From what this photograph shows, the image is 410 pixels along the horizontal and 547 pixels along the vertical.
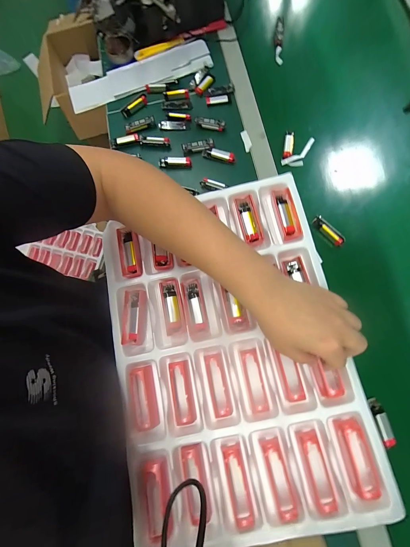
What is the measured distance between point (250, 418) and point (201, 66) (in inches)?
28.78

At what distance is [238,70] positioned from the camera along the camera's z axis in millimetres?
658

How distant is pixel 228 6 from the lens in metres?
0.571

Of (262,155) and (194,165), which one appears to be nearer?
(194,165)

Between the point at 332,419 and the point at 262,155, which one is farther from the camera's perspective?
the point at 262,155

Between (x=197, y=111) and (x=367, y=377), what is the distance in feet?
2.237

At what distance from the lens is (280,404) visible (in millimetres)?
320

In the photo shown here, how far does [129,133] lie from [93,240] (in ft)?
2.202

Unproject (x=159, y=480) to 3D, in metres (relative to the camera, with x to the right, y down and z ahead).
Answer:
(-0.057, 0.256, 0.305)

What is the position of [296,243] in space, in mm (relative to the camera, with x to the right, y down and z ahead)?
(135, -43, 362)

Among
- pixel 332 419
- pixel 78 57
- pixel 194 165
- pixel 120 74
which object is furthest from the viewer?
pixel 78 57

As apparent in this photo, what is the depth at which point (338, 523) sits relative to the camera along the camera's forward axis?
282 millimetres

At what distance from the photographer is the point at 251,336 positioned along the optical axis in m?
0.344

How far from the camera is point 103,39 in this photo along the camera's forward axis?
62.2 cm

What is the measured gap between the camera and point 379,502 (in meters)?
0.283

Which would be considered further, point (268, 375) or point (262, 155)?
point (262, 155)

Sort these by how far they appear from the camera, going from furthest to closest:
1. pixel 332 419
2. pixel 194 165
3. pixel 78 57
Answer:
pixel 78 57 > pixel 194 165 > pixel 332 419

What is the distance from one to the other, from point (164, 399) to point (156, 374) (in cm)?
3.6

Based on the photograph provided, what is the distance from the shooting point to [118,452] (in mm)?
310

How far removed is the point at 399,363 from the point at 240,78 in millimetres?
792

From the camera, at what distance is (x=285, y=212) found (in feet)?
1.245

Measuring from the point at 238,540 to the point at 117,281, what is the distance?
1.163 feet

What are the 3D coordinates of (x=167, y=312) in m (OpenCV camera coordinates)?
(-0.055, 0.058, 0.366)
